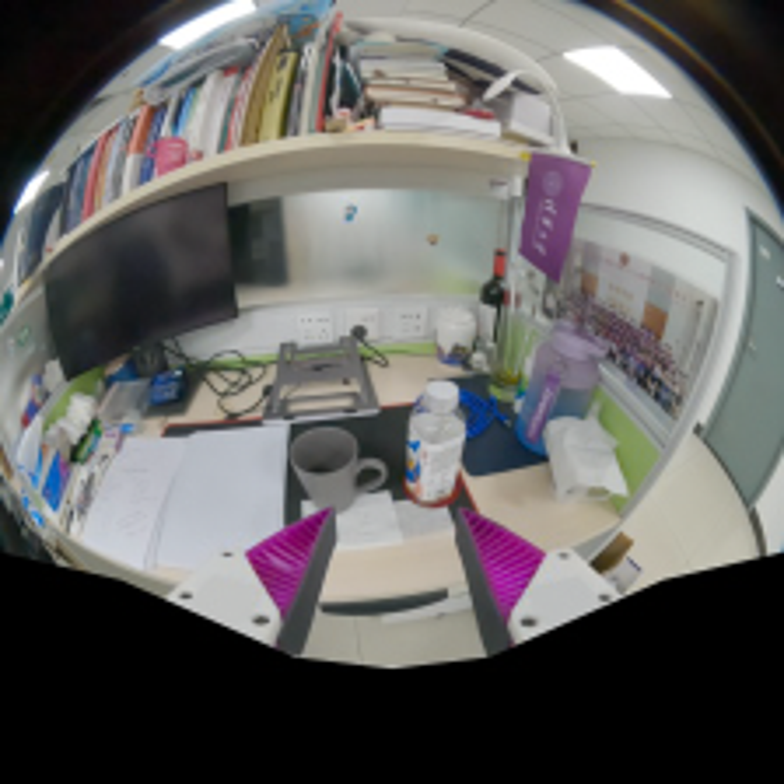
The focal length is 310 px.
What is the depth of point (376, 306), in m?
0.70
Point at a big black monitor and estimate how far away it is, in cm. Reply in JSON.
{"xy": [152, 274], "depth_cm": 45.4}
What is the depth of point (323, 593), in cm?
29.4
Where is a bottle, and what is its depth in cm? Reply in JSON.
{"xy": [435, 428], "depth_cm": 33.5}
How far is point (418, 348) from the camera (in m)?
0.77
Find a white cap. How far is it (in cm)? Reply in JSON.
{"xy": [439, 397], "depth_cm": 32.2}
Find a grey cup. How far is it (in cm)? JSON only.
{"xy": [327, 463], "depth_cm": 41.8}
